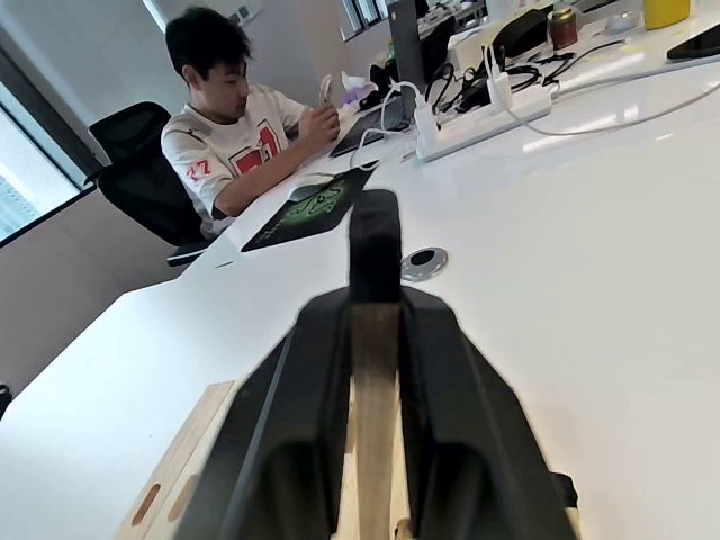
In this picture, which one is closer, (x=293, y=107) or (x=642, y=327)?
(x=642, y=327)

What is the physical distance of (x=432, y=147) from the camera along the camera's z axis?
599 mm

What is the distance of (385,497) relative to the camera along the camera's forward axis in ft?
0.350

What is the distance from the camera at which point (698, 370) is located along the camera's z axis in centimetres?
18.3

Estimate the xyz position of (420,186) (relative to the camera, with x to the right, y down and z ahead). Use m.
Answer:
(0.085, -0.159, 0.547)

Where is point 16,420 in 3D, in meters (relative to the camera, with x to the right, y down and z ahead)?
(-0.551, 0.212, 0.528)

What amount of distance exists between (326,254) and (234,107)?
2.645ft

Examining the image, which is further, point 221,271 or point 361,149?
point 361,149

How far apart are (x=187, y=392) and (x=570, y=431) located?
375mm

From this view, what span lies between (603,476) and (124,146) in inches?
60.85

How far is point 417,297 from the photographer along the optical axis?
0.090 metres

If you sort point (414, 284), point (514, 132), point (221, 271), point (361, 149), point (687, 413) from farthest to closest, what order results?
point (361, 149) > point (221, 271) > point (514, 132) > point (414, 284) > point (687, 413)

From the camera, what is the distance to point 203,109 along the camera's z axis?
1.032 m

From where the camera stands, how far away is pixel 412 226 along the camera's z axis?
0.454m

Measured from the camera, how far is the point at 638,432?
175mm

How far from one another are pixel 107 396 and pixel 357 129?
3.013ft

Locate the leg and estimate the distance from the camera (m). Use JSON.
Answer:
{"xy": [376, 339], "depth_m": 0.086}

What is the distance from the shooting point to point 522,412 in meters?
0.061
